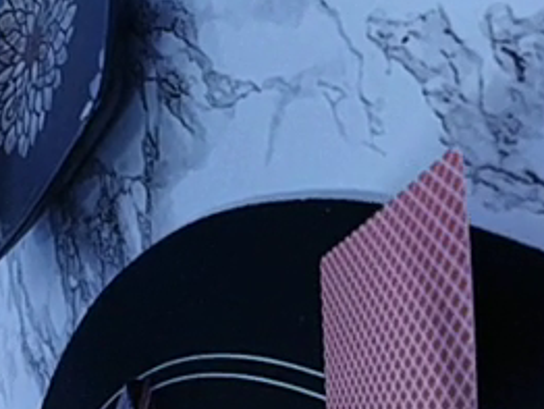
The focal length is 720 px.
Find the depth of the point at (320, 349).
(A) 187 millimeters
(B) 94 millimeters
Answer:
(A) 187 millimeters
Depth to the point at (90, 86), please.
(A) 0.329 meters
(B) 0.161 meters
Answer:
(A) 0.329 meters
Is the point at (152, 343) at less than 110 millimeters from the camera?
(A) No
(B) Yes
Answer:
(A) No
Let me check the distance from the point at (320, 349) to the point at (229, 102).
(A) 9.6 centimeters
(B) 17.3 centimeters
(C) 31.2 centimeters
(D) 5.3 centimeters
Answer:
(A) 9.6 centimeters
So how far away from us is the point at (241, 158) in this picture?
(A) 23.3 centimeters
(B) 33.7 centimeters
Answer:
(A) 23.3 centimeters
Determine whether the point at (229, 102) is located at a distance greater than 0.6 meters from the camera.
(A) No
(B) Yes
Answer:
(A) No
